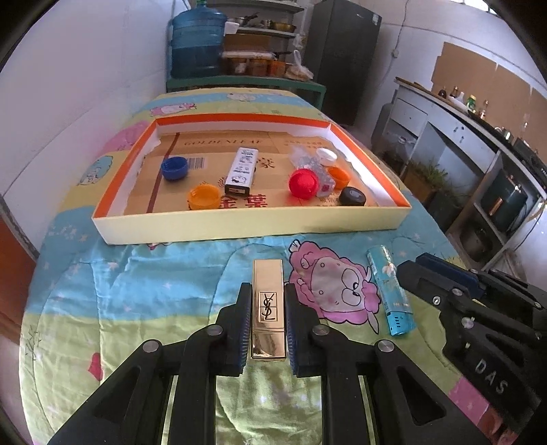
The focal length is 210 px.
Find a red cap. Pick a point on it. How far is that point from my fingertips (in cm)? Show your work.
Where the fingertips would meet: pixel (269, 289), depth ~ 13.1 cm
Red cap: pixel (303, 181), depth ~ 20.4 cm
Ahead = object depth - fingertip depth = 20.4 - 13.1 = 7.3 cm
Right of the fingertips ~ 3.4 cm
Down from the fingertips ~ -8.7 cm
Distance = sqrt(ahead**2 + right**2 + down**2) = sqrt(7.3**2 + 3.4**2 + (-8.7)**2) = 11.9 cm
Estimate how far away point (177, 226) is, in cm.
14.6
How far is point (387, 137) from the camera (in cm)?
128.6
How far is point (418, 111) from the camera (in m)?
0.91
